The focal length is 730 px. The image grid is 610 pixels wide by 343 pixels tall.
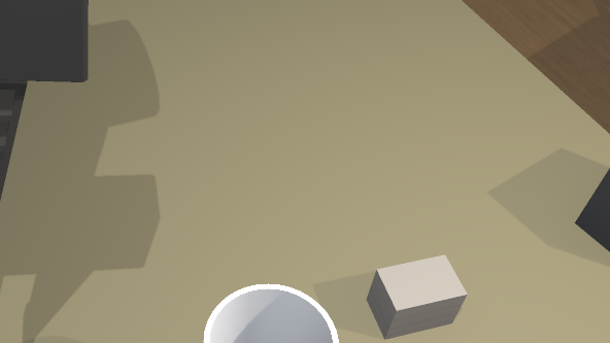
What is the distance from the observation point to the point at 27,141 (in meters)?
0.59

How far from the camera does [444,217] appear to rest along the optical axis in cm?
59.3

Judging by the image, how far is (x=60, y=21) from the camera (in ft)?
0.84

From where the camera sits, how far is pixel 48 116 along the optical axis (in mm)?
614

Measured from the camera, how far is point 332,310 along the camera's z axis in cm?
52.0

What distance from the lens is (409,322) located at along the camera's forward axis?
19.75 inches

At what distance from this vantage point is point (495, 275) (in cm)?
56.0

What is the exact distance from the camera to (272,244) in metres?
0.55

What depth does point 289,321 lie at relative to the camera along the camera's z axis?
0.41m
